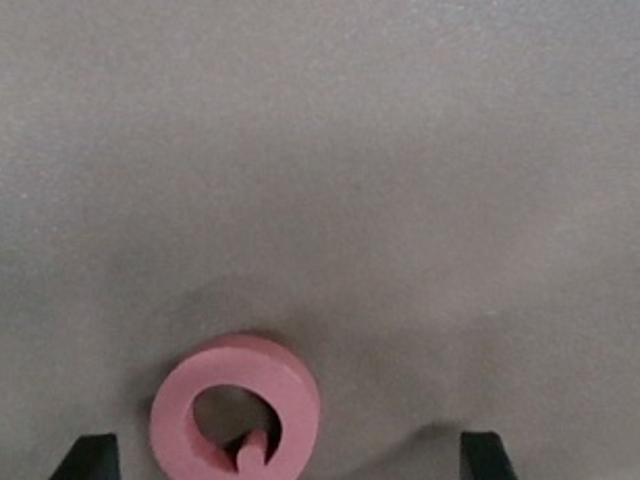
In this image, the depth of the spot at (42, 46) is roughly 15.3 cm.
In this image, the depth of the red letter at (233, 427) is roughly 16.8 cm.
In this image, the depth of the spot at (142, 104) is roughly 15.5 cm.
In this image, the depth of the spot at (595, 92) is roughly 15.0 cm.
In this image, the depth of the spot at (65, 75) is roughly 15.4 cm.
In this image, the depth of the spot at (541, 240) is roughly 15.7 cm.
